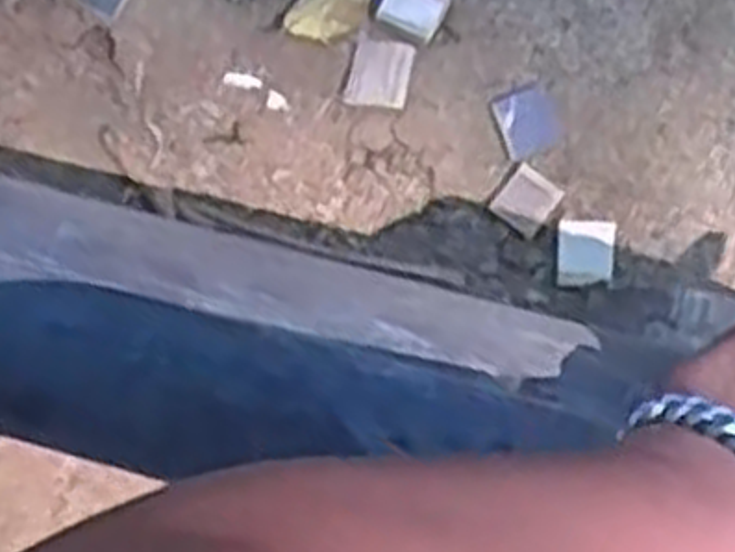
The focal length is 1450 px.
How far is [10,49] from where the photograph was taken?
68.0 centimetres

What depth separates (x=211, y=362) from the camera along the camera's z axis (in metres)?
0.464

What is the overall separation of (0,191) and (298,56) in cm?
20.9

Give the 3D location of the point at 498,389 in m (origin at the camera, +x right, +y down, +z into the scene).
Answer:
(0.040, 0.035, 0.444)

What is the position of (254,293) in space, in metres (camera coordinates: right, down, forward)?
(-0.036, 0.006, 0.464)

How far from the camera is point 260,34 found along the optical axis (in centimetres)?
67.1

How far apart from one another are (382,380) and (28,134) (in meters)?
0.283

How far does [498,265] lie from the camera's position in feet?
2.121

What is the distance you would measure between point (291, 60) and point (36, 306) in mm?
234

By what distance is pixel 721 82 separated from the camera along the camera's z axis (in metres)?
0.659

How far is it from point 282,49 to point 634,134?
0.546 feet

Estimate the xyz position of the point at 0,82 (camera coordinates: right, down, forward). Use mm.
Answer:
(-169, -90, 677)

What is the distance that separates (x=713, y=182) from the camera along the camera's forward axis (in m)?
0.652

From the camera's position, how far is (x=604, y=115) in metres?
0.659

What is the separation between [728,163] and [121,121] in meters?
0.279

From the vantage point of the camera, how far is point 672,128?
2.146 feet

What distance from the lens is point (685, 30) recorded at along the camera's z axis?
0.665 m

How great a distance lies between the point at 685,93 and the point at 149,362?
309 mm
